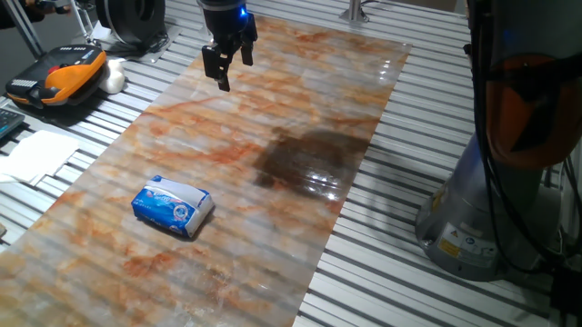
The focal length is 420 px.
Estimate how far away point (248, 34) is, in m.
0.837
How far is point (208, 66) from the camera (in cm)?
75.3
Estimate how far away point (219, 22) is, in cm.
71.0
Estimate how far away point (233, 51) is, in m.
0.765
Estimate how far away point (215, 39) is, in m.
0.740
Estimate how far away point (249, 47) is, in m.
0.828
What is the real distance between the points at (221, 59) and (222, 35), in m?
0.047
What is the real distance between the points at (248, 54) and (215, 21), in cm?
14.0
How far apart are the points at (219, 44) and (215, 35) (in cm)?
1.7
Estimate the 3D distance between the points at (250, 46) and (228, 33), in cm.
10.4
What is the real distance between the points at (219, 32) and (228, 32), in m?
0.016
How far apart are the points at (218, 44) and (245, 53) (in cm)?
11.1
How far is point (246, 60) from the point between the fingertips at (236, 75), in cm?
4.4
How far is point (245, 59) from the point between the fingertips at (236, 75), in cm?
4.4
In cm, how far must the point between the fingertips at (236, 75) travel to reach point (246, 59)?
4.4
